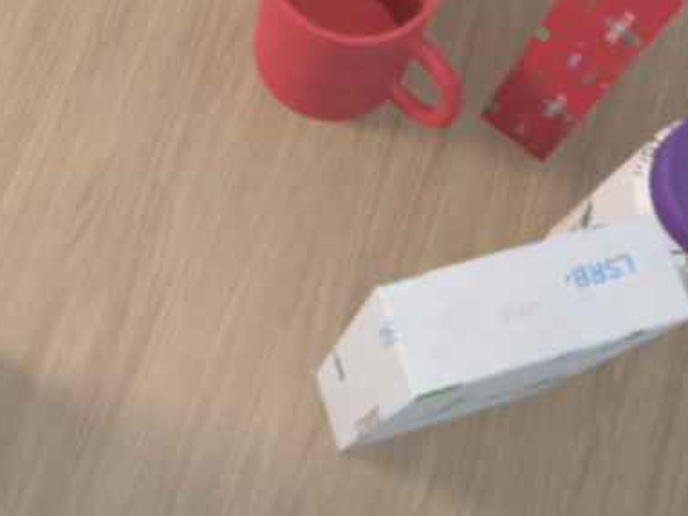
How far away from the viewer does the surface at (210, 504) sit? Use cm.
46.4
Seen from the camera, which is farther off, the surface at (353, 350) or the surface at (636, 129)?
surface at (636, 129)
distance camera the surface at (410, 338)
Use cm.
32.7
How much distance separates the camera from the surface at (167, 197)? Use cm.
50.1
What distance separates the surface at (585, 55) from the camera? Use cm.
44.3
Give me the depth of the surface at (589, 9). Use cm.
41.9
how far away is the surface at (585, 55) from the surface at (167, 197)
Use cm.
20.1
